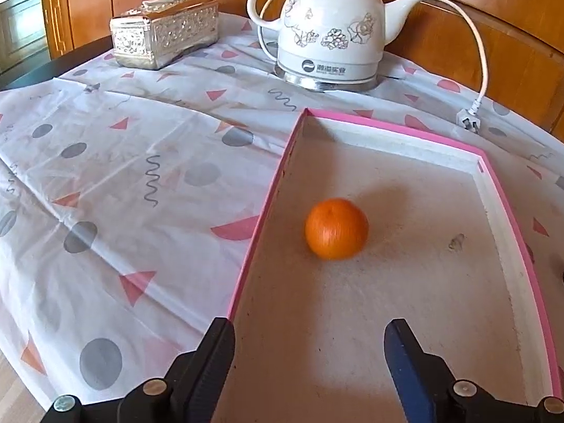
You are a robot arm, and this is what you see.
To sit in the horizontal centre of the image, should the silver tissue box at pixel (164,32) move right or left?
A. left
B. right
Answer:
B.
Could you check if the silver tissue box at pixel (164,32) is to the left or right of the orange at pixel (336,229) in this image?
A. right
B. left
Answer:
B.
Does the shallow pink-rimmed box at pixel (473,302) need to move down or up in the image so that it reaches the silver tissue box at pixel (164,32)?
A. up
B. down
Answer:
A.
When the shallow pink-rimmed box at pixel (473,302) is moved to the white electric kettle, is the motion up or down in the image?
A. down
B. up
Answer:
B.
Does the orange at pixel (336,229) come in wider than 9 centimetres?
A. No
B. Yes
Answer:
A.
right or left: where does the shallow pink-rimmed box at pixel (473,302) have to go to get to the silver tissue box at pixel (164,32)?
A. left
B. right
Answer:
A.
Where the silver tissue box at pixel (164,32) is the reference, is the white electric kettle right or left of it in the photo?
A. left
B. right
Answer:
B.
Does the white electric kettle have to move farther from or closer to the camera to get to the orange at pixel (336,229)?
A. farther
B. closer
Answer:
B.
